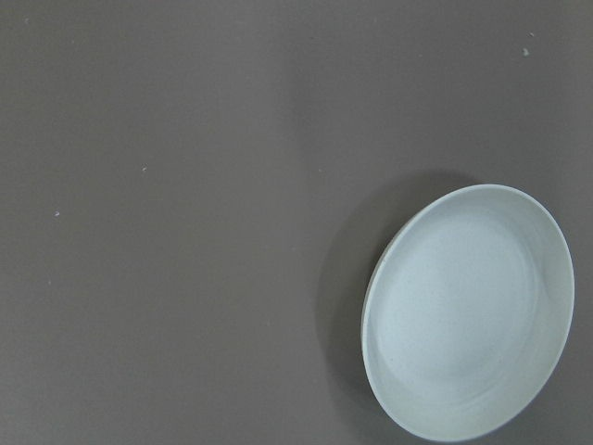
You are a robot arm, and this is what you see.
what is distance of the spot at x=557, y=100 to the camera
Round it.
~36 cm

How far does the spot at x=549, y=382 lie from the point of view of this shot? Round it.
~41 cm

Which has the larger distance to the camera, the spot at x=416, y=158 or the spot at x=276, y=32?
the spot at x=416, y=158

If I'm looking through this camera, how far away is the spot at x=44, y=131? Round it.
~24 cm

